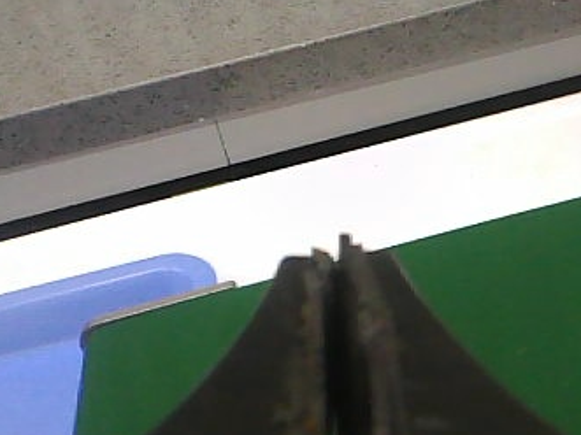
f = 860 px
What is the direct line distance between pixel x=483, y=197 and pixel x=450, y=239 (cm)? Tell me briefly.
Close to 13.5 cm.
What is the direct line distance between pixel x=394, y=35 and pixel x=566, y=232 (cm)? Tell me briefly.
Close to 21.3 cm.
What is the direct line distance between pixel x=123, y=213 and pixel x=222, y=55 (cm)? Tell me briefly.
Close to 13.9 cm.
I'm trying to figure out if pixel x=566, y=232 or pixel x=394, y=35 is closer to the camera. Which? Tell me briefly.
Pixel x=566, y=232, I think.
